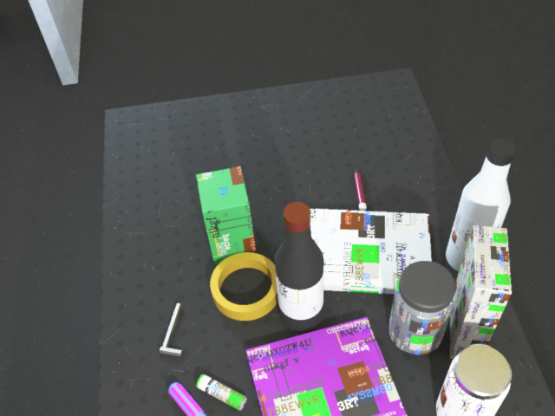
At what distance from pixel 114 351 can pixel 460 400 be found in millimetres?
453

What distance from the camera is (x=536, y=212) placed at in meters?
1.75

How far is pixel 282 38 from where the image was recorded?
2274mm

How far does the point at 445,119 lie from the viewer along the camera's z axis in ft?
6.53

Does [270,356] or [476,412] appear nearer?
[476,412]

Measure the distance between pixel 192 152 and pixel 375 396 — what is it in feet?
1.69

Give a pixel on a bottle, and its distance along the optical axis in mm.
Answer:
(482,199), 806 mm

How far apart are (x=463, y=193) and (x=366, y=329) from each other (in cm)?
21.9

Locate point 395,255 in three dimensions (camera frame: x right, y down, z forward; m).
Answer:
(0.170, 0.068, 0.932)

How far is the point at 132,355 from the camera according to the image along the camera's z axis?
871 mm

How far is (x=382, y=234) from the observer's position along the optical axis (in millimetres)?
955

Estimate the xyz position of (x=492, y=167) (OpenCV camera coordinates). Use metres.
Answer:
(0.256, -0.048, 0.771)

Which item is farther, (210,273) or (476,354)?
(210,273)

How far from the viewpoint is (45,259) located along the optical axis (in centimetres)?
174.1

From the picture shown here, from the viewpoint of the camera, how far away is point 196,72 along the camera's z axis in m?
2.19

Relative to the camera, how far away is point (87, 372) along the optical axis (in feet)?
5.03

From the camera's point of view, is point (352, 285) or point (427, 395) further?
point (352, 285)

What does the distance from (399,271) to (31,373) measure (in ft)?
3.37
